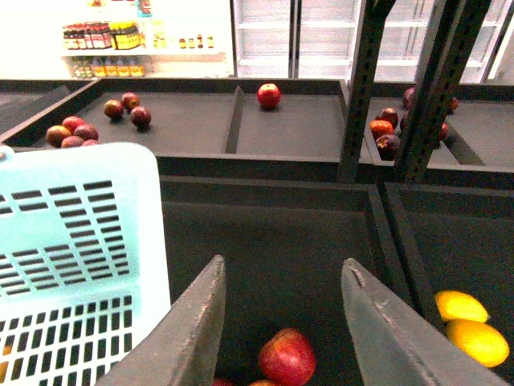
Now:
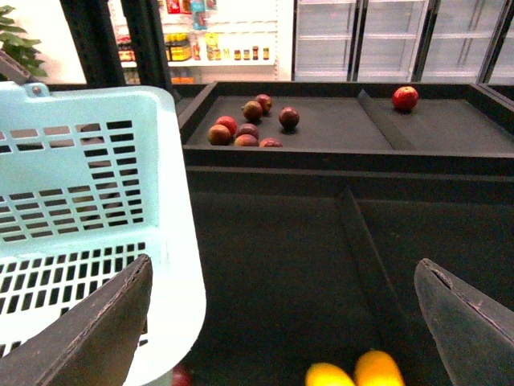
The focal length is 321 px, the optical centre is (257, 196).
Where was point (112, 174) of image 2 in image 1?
[93, 233]
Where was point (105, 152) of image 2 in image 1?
[83, 212]
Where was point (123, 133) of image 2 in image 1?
[102, 193]
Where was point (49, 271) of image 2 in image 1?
[28, 333]
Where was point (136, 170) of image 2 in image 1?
[119, 227]
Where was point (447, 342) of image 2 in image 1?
on the gripper
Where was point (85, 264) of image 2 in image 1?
[67, 324]
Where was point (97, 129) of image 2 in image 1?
[73, 190]
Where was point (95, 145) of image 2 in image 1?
[71, 206]
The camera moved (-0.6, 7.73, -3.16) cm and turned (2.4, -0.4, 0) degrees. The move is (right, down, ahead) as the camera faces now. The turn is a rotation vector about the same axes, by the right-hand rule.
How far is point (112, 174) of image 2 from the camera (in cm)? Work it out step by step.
Same point in image 1: (93, 233)
Lens distortion: small
Without the rotation = (93, 233) rotated by (-2.4, 0.4, 0) degrees = (95, 247)
Shift in y = 247 - 174 = 73 px
Pixels from centre = 247 - 196 = 51 px
Depth = (focal length × move down - pixels from centre × move ahead) / shift = (321 × 7.73 - 51 × (-3.16)) / 73 = (2481.33 - (-161.16)) / 73 = 2642.49 / 73 = 36.2 cm
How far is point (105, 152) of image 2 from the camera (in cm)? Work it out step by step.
Same point in image 1: (83, 212)
Lens distortion: small
Without the rotation = (83, 212) rotated by (-2.4, 0.4, 0) degrees = (85, 225)
Shift in y = 225 - 152 = 73 px
Pixels from centre = 225 - 196 = 29 px
Depth = (focal length × move down - pixels from centre × move ahead) / shift = (321 × 7.73 - 29 × (-3.16)) / 73 = (2481.33 - (-91.64)) / 73 = 2572.97 / 73 = 35.2 cm
